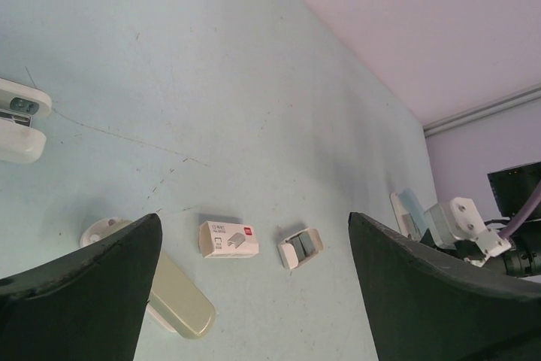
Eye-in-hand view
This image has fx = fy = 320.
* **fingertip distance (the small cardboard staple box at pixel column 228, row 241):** 14.9 cm
